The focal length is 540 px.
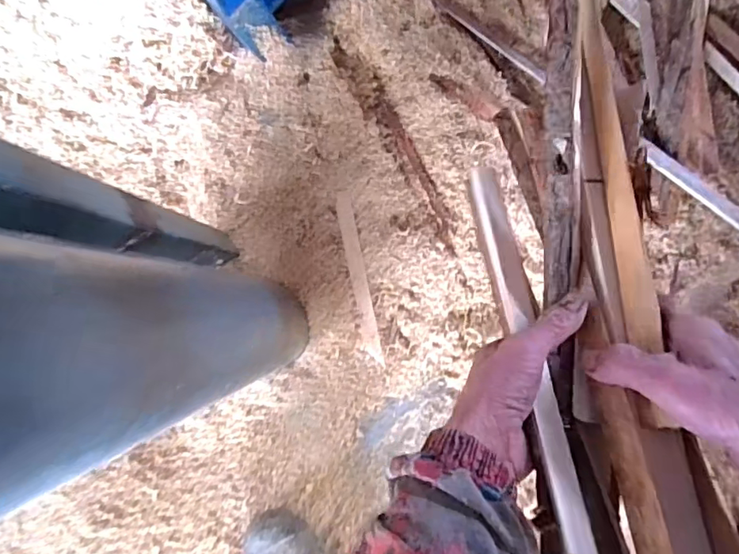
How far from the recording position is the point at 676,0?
605 millimetres

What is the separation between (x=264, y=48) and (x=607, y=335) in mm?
450

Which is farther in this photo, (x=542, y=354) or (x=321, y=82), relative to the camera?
(x=321, y=82)

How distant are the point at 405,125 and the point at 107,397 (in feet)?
1.587

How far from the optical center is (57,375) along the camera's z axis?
18.6 centimetres

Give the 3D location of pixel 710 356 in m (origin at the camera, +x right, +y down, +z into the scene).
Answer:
(0.196, 0.046, 0.317)

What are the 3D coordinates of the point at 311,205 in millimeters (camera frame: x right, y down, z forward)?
(-67, -82, 622)

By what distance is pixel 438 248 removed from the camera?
0.650 metres

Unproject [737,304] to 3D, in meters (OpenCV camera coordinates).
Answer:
(0.440, 0.033, 0.661)

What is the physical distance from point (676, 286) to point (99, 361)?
66.5 centimetres

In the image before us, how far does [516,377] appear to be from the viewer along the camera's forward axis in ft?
1.117

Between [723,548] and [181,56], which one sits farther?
[181,56]

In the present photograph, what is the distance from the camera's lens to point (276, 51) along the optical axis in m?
0.587

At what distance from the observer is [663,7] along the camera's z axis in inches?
24.69

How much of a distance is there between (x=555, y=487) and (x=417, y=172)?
1.306 feet

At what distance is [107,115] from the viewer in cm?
65.0

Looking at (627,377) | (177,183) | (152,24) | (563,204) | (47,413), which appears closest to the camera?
(47,413)

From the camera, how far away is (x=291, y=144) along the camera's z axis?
608 millimetres

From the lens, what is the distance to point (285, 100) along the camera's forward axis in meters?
0.599

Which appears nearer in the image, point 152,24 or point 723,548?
point 723,548

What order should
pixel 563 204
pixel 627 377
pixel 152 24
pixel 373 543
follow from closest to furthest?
pixel 373 543
pixel 627 377
pixel 563 204
pixel 152 24

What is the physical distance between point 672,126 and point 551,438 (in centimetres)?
45.5

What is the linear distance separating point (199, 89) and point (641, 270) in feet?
1.668
